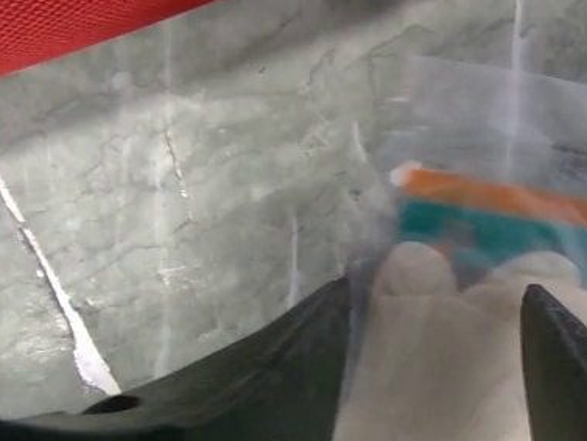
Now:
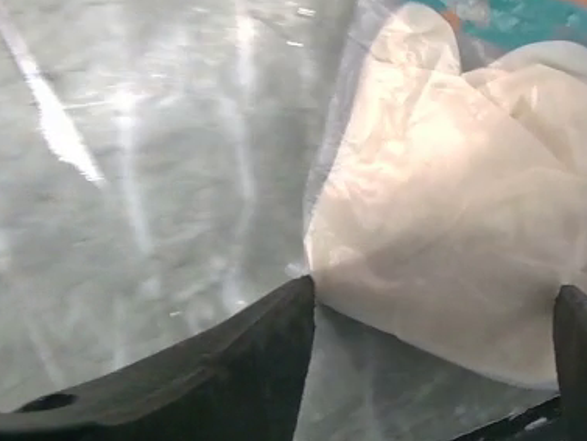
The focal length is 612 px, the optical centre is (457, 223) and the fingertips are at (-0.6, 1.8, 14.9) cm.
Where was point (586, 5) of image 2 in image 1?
[552, 220]
